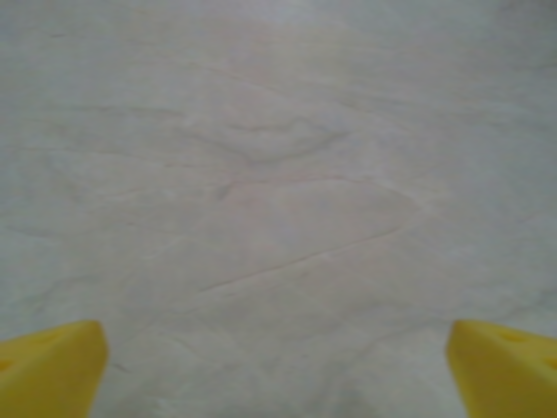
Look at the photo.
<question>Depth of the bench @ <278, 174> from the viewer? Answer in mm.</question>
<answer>183 mm</answer>
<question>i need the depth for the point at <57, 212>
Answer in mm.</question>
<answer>158 mm</answer>
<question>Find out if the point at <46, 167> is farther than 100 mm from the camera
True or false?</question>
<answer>true</answer>
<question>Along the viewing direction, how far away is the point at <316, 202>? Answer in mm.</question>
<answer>175 mm</answer>
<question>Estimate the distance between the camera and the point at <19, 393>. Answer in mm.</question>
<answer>64 mm</answer>
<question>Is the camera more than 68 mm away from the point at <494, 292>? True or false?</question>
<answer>true</answer>
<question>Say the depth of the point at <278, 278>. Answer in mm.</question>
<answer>150 mm</answer>
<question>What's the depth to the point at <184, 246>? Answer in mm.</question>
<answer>155 mm</answer>
